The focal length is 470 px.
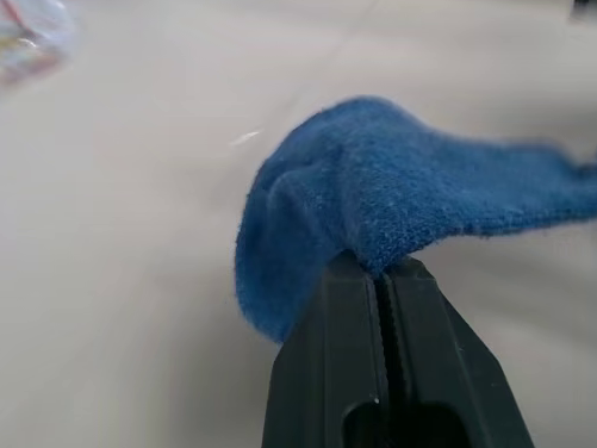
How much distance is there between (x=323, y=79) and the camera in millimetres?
317

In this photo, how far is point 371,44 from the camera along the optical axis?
13.52 inches

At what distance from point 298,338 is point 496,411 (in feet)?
0.09

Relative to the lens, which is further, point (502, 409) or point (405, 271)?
point (405, 271)

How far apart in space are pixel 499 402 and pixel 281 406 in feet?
0.09

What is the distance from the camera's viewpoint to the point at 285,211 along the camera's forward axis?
12.7 centimetres

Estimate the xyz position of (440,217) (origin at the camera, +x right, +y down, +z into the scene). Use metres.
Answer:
(0.027, -0.001, 0.088)

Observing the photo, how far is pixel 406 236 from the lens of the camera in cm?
8.5

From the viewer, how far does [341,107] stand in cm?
15.2

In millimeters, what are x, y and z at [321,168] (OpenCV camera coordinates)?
(6, -14, 117)

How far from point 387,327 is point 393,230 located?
0.02 metres

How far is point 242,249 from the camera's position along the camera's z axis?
0.14 metres

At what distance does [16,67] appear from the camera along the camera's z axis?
36.7cm

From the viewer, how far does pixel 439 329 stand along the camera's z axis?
0.07 m

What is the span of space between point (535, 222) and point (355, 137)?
46mm

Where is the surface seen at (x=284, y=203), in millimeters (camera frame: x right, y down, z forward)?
(-4, -6, 126)

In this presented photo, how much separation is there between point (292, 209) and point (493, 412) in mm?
75

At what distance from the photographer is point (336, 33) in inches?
14.02

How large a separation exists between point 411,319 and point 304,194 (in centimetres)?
5.3
